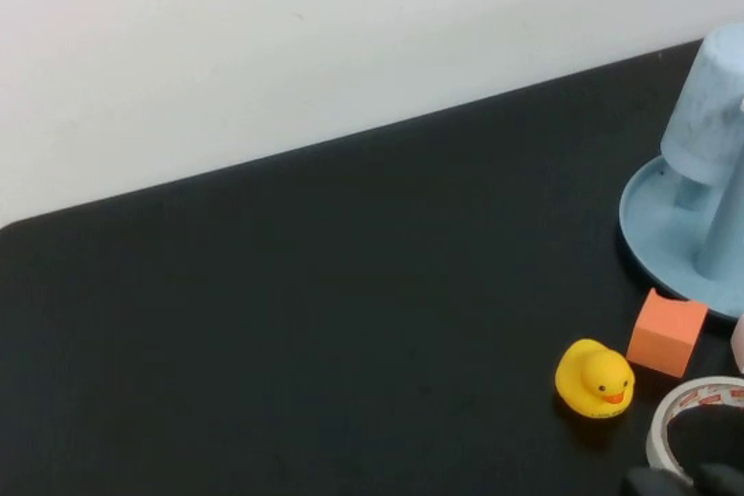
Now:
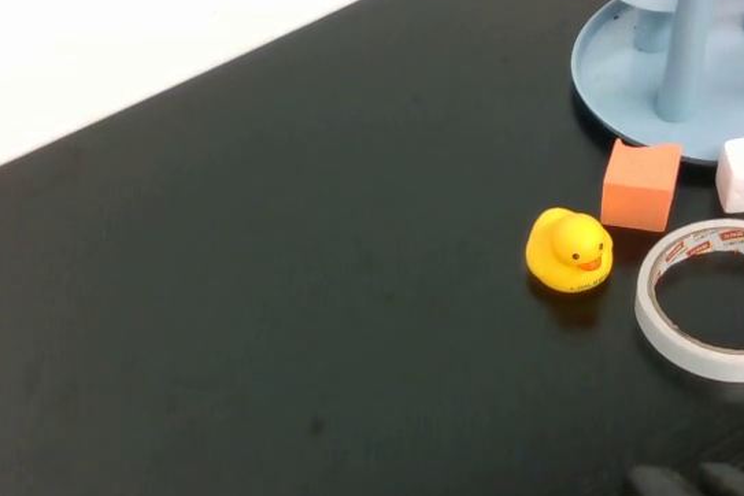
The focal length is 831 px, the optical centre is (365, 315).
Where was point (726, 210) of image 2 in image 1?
[741, 370]
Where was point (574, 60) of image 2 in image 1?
[622, 207]
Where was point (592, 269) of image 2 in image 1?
[614, 402]
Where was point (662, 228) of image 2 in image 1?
[680, 374]
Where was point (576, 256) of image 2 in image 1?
[602, 388]
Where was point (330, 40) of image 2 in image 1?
[405, 144]
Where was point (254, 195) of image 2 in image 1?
[317, 273]
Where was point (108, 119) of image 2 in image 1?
[195, 179]
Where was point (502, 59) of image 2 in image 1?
[557, 191]
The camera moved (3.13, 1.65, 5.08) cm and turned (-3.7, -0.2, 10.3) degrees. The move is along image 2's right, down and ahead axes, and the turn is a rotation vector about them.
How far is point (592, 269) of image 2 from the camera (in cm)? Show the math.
Same point in image 1: (614, 402)
Lens distortion: small
With the camera's turn undone = (614, 402) rotated by (3.7, 0.2, -10.3) degrees = (623, 302)
Shift in y = 302 - 269 = 33 px
Pixels from centre = 302 - 315 = -13 px
Depth = (focal length * move down - pixels from centre * move ahead) / shift = (831 * 1.65 - (-13) * 5.08) / 33 = (1371.15 - (-66.04)) / 33 = 1437.19 / 33 = 43.6 cm
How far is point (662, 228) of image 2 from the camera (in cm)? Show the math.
Same point in image 1: (680, 374)
Lens distortion: small
With the camera's turn undone = (680, 374) rotated by (3.7, 0.2, -10.3) degrees = (684, 263)
Shift in y = 263 - 228 = 35 px
Pixels from centre = 263 - 315 = -52 px
Depth = (focal length * move down - pixels from centre * move ahead) / shift = (831 * 1.65 - (-52) * 5.08) / 35 = (1371.15 - (-264.16)) / 35 = 1635.31 / 35 = 46.7 cm
